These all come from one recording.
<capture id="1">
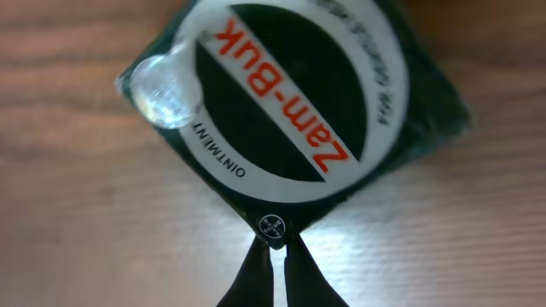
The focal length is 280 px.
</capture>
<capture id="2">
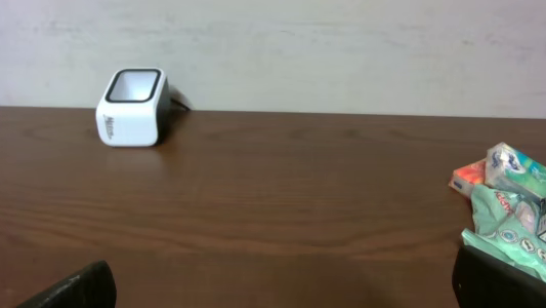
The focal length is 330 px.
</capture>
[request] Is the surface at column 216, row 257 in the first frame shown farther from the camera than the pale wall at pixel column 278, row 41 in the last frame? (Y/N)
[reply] N.
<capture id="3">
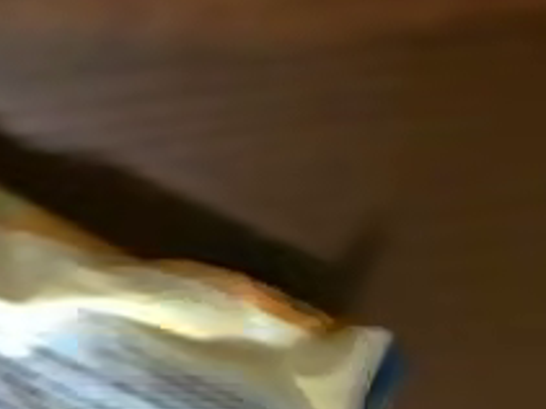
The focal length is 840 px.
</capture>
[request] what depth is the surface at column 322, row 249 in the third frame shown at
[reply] 21.0 centimeters.
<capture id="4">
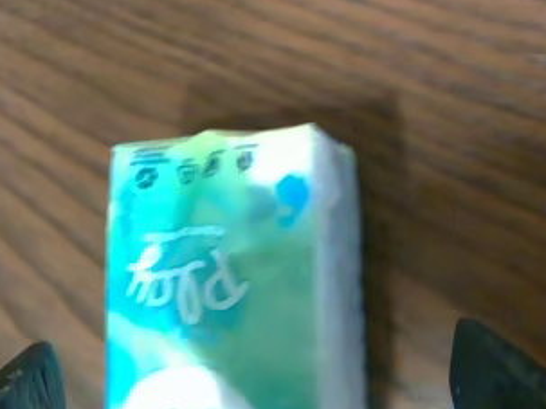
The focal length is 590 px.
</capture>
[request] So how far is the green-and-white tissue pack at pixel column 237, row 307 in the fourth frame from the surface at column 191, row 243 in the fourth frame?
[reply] 1.6 centimeters.
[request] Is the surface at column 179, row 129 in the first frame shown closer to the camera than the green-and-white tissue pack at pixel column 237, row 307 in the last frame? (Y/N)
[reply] Y.
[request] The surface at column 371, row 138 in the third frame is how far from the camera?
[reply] 20.4 centimeters.
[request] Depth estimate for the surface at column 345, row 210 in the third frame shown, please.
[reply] 20.8 centimeters.
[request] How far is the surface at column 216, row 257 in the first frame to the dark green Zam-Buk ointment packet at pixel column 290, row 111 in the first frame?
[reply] 7.1 centimeters.
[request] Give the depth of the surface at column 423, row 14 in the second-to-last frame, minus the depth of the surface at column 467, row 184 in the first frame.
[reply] 10.9 centimeters.
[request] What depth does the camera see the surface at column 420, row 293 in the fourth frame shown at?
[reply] 12.9 centimeters.
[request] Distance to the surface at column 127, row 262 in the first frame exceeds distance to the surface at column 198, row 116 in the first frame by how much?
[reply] 4.4 centimeters.
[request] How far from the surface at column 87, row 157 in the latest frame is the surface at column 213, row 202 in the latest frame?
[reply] 6.9 centimeters.
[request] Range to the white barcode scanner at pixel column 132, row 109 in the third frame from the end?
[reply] 47.1 centimeters.
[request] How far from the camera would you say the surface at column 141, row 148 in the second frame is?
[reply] 49.2 centimeters.
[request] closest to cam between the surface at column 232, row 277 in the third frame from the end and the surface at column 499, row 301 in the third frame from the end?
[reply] The surface at column 499, row 301 in the third frame from the end.
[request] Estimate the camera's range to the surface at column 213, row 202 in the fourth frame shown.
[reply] 11.8 centimeters.
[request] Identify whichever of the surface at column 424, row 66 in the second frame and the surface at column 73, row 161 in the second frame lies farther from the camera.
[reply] The surface at column 424, row 66 in the second frame.
